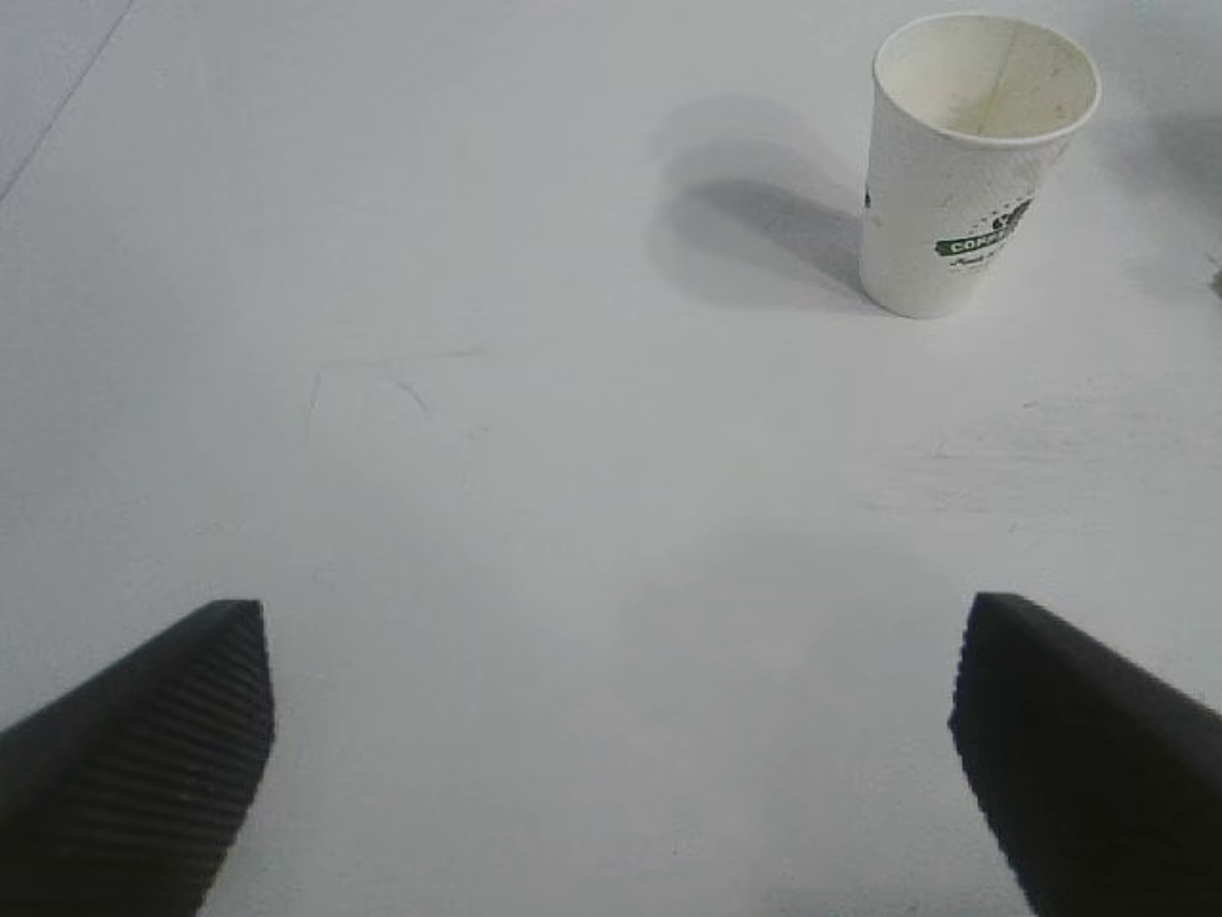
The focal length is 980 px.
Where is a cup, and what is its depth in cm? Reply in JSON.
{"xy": [972, 161], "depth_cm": 35.4}
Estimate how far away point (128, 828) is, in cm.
9.1
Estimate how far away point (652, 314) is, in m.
0.44
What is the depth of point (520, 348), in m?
0.43
